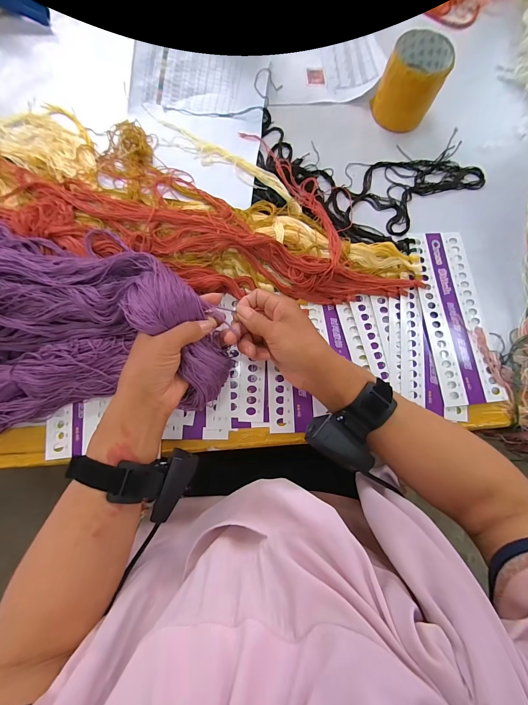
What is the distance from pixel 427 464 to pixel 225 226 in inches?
13.80

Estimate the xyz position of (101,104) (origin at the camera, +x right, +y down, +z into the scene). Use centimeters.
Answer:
(-25.5, -38.9, 46.1)

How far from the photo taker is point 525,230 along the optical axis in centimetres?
43.5

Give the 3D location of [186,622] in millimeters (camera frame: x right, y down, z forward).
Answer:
(-51, 178, 194)

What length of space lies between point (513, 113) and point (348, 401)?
590 mm

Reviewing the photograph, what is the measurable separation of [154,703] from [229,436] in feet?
0.720

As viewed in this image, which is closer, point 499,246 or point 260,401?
point 260,401

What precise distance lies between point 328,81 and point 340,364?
50.1cm

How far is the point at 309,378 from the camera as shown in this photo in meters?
0.307

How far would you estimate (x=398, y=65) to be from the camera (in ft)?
1.320

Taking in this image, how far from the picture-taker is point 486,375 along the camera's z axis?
0.380m

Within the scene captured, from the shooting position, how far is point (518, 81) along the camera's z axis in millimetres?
502

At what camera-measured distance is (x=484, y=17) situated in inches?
21.20

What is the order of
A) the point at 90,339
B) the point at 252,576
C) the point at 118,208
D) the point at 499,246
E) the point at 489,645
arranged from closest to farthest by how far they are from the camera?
1. the point at 489,645
2. the point at 252,576
3. the point at 90,339
4. the point at 118,208
5. the point at 499,246

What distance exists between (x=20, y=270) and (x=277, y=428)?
35.3 centimetres

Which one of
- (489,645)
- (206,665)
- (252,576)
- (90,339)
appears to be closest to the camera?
(489,645)

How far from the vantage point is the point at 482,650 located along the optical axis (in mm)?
132

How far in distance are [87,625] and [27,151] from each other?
0.586 meters

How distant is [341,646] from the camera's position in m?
0.149

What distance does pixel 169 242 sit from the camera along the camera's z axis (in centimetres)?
38.4

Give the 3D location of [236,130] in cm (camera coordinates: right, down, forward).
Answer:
(-4.2, -34.0, 45.1)

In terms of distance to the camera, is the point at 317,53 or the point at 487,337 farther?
the point at 317,53

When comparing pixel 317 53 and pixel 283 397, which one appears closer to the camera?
pixel 283 397
